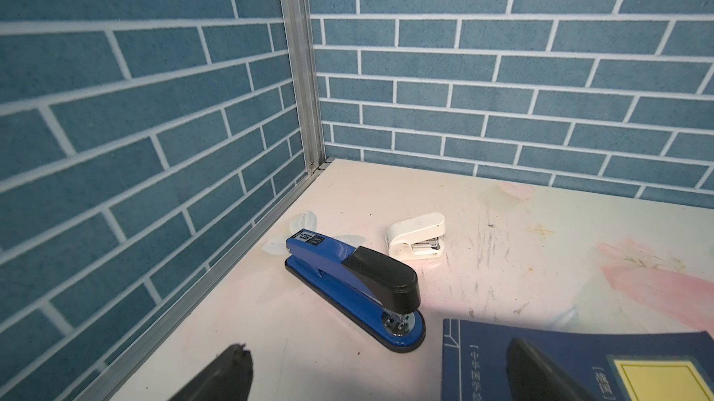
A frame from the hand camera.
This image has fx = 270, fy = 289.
forward reach from fingertips to the small white stapler located at (415, 234): 171 millimeters
axial distance tip to the blue stapler located at (364, 282): 98 millimeters
fingertips to the yellow label: 140 millimeters
L/R offset from the jaws to the small white stapler located at (415, 234): Right: 38 millimeters
